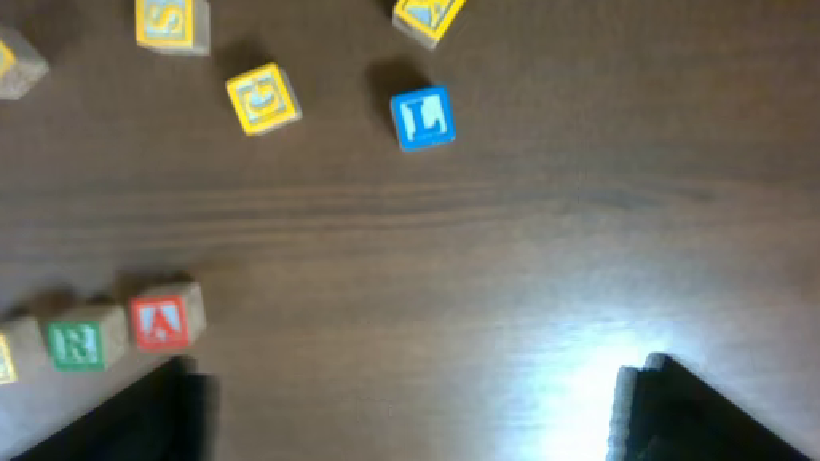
Along the viewing direction, how far away is the yellow cube near [267, 104] (cm)? Reply in plain English.
It's about 28.9 cm away.
What gripper opening do I need for the yellow cube near [267, 104] (cm)? Reply in plain English.
About 3.2 cm across.
